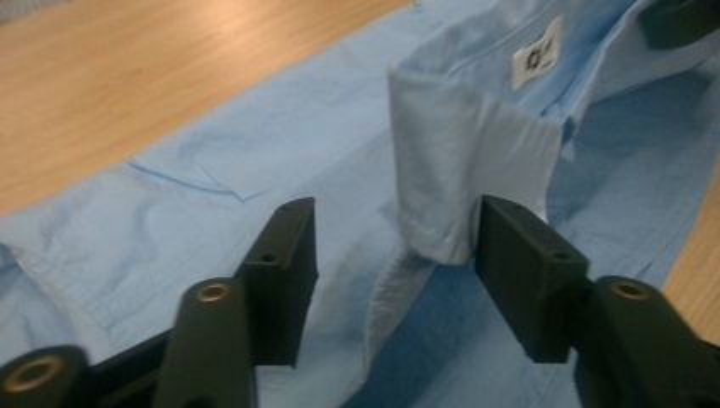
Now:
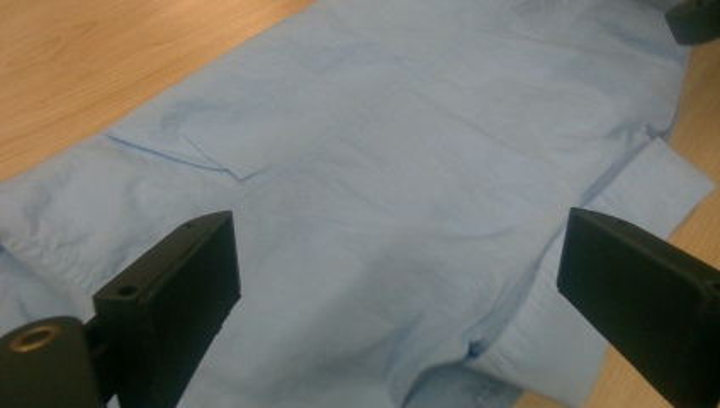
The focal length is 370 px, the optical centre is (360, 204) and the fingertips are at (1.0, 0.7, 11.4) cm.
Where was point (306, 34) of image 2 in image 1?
[321, 70]
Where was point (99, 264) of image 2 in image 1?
[99, 281]
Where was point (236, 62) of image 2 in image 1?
[254, 96]
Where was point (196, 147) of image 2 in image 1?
[206, 172]
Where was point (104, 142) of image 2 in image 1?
[125, 169]
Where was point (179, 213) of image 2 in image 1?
[182, 233]
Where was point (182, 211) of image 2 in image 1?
[185, 231]
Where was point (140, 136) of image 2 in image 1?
[158, 164]
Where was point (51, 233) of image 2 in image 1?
[62, 251]
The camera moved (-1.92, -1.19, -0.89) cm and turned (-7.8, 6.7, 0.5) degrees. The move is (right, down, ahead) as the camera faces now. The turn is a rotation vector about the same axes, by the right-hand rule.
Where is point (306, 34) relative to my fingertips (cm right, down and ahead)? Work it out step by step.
In image 1: (321, 70)
Lens distortion: small
With the camera's turn undone = (321, 70) rotated by (7.8, -6.7, -0.5) degrees = (271, 7)
Parallax in x = 271 - 306 = -35 px
Pixels from centre = 271 - 360 = -89 px
Depth = (focal length * move right - pixels from centre * move ahead) / parallax = (370 * (-1.92) - (-89) * (-0.89)) / (-35) = (-710.4 - 79.21) / (-35) = -789.61 / (-35) = 22.6 cm
Right of the camera = (x - centre x) * depth / focal length = (306 - 360) * 22.6 / 370 = -3.3 cm
Down from the camera = (y - centre y) * depth / focal length = (34 - 204) * 22.6 / 370 = -10.4 cm
Offset = (right, down, depth) - fingertips = (-3.3, -10.4, 22.6) - (1.0, 0.7, 11.4) = (-4.3, -11.1, 11.2) cm
Would the fingertips close on that exact spot? no
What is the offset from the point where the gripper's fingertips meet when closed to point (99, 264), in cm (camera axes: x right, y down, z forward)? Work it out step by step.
In image 1: (99, 281)
Lens distortion: small
With the camera's turn undone = (99, 281) rotated by (7.8, -6.7, -0.5) degrees = (35, 237)
Parallax in x = 35 - 99 = -64 px
Pixels from centre = 35 - 360 = -325 px
Depth = (focal length * move right - pixels from centre * move ahead) / parallax = (370 * (-1.92) - (-325) * (-0.89)) / (-64) = (-710.4 - 289.25) / (-64) = -999.65 / (-64) = 15.6 cm
Right of the camera ~ -11.2 cm
Down from the camera ~ 2.6 cm
Offset = (right, down, depth) - fingertips = (-11.2, 2.6, 15.6) - (1.0, 0.7, 11.4) = (-12.2, 1.9, 4.2) cm
Would the fingertips close on that exact spot? no
